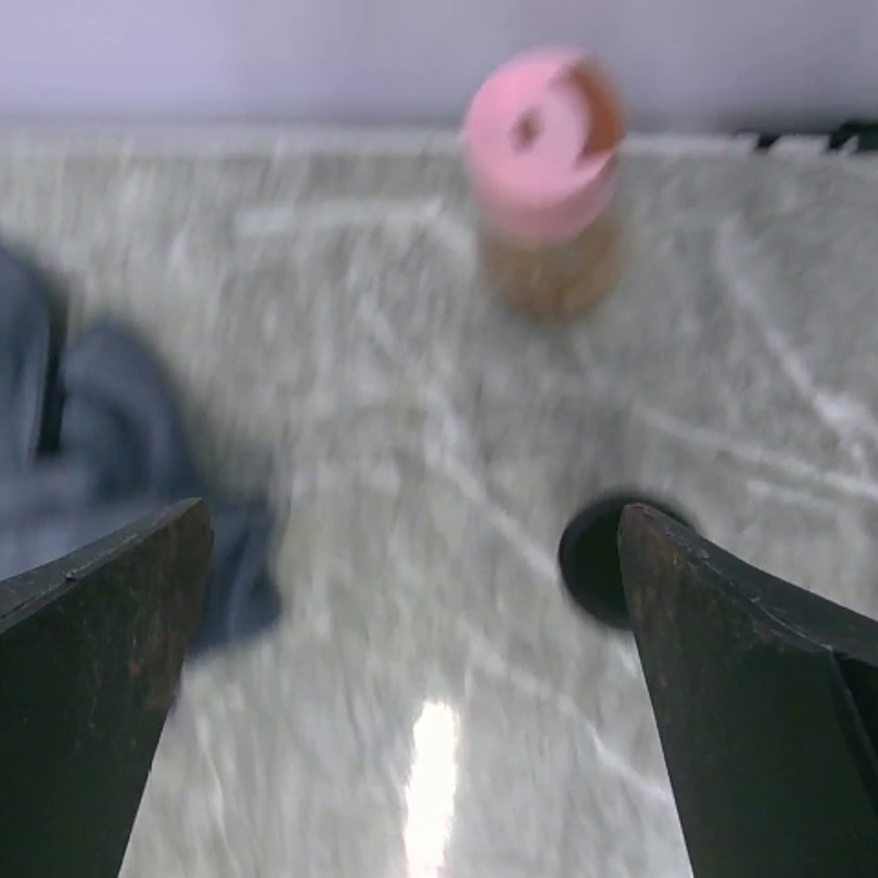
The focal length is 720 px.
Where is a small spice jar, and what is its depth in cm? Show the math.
Location: (546, 119)
Endpoints: (472, 184), (615, 184)
Size in pixels = 615 - 472 = 143 px
Real size: about 4.4 cm
Distance from the camera = focal length * real size / size in pixels = 720 * 4.4 / 143 = 22.2 cm
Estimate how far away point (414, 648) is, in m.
0.310
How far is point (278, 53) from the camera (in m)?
0.326
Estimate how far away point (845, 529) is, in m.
0.284
